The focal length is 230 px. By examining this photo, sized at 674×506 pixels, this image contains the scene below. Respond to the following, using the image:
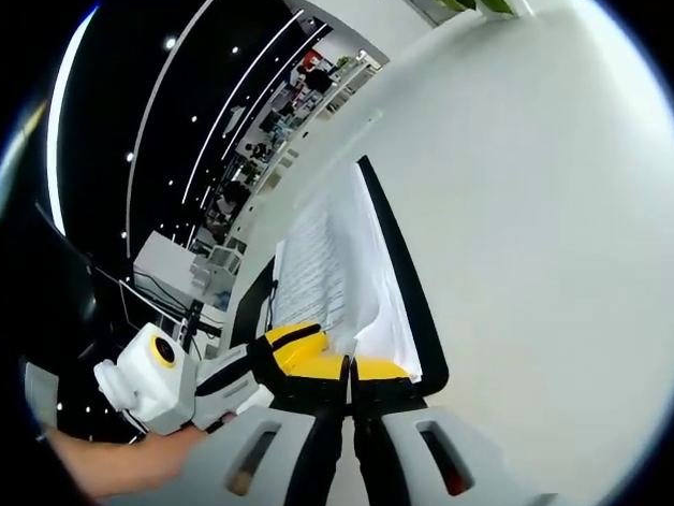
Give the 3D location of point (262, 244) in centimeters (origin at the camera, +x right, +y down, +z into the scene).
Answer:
(-22.0, -2.6, 64.6)

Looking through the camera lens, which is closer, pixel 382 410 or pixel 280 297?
pixel 382 410

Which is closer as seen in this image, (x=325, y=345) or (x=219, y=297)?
(x=325, y=345)

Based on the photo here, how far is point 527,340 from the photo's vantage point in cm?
7.0

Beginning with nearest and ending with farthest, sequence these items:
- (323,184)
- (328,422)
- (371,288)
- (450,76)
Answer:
(328,422), (371,288), (450,76), (323,184)

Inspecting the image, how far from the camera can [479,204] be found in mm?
127

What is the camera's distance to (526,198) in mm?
98

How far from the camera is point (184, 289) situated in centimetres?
352.9

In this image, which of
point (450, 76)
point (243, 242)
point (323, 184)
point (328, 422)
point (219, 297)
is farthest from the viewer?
point (219, 297)

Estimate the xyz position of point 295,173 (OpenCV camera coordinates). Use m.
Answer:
(-0.153, -0.293, 0.792)

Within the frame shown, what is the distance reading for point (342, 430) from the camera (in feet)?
0.411

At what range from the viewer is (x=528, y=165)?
0.101m

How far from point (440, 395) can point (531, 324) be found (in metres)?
0.059

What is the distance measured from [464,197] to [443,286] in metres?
0.068

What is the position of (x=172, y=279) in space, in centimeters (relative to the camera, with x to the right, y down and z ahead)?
(-315.4, 49.3, 347.8)

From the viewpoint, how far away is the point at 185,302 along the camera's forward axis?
375.3cm

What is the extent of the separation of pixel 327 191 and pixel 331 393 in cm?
32.1

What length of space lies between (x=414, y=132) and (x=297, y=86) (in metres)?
5.254

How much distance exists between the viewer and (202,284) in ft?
11.859

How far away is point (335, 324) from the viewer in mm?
175

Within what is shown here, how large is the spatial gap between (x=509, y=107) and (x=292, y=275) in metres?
0.314

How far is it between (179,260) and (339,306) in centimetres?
483.8
